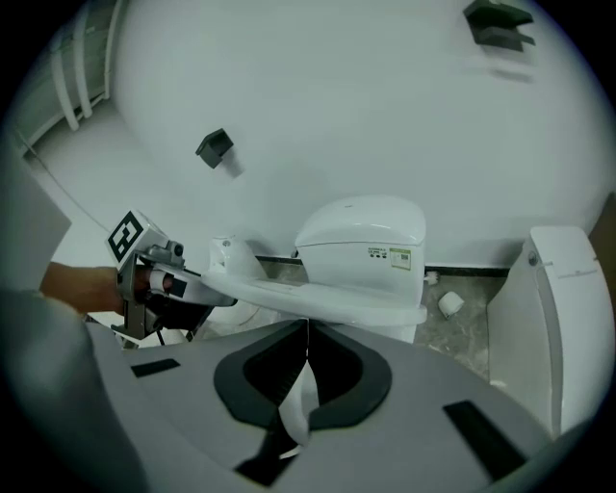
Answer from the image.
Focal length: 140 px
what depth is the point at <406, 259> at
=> Depth: 30.3 centimetres.
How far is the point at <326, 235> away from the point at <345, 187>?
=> Estimated: 29.8 centimetres.
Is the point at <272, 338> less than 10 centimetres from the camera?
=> yes
